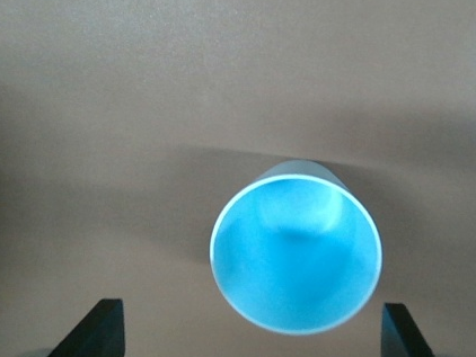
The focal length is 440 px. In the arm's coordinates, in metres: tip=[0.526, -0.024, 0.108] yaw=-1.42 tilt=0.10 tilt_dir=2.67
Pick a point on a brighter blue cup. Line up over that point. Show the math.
Brighter blue cup: at (296, 255)
Going straight down, the gripper lands at: (275, 227)
Error right in the picture ≈ 0.013 m
Error up in the picture ≈ -0.014 m
Picture right, in the arm's axes = (cos(yaw), sin(yaw)) = (cos(-1.42), sin(-1.42)) = (0.150, -0.989)
Picture up, in the arm's axes = (-sin(yaw), cos(yaw)) = (0.989, 0.150)
Move = error right * picture right + error up * picture up = 0.013 * (0.150, -0.989) + (-0.014) * (0.989, 0.150) = (-0.012, -0.015) m
Goal = tip + move = (0.526, -0.024) + (-0.012, -0.015) = (0.514, -0.039) m
Length of the move = sqrt((-0.012)^2 + (-0.015)^2) = 0.019 m
Already lined up (within 0.02 m)? 0.019 < 0.02, so yes
